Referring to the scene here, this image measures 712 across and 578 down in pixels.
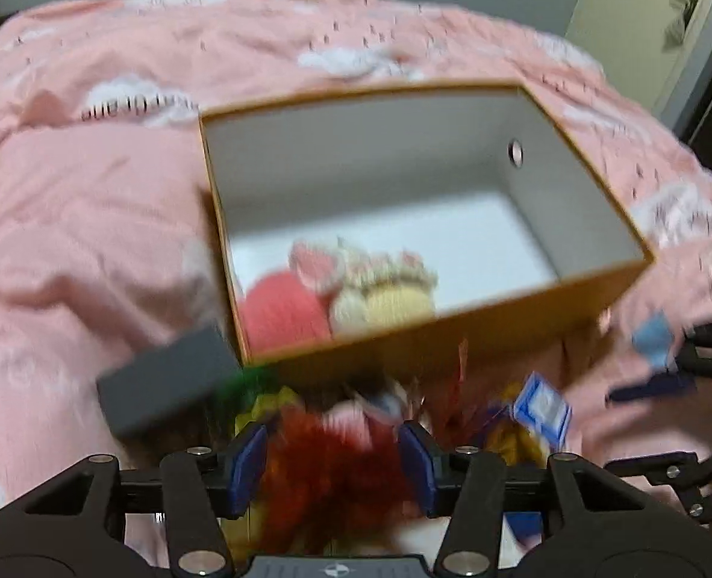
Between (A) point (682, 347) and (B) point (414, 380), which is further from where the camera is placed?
(B) point (414, 380)

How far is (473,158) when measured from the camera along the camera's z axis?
1.538 feet

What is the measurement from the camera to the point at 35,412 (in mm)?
160

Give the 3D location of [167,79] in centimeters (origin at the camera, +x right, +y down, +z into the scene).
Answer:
(-24.4, -28.4, 51.4)

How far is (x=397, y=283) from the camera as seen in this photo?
0.996 feet

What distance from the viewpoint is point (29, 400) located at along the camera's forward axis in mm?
161

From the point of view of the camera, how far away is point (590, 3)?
2025 millimetres

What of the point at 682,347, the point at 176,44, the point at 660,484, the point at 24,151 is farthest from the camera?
the point at 176,44

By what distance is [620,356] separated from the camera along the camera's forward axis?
328mm

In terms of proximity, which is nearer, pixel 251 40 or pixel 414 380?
pixel 414 380

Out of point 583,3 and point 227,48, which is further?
point 583,3

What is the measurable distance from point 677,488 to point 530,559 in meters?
0.21

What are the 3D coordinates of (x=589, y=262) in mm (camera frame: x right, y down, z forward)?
(211, -27, 368)

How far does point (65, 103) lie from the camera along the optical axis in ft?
1.44

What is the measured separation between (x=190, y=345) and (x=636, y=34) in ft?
8.79

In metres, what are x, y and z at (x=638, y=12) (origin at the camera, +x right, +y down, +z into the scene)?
(1.534, -1.537, 1.735)

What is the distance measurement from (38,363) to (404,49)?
2.692 feet

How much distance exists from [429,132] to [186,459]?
1.293 feet

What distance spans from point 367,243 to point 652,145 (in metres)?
0.73

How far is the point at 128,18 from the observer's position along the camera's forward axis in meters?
0.74

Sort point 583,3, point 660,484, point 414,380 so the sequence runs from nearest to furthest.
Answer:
point 660,484 < point 414,380 < point 583,3

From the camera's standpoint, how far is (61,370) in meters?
0.18

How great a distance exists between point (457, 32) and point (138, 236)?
111.3 cm
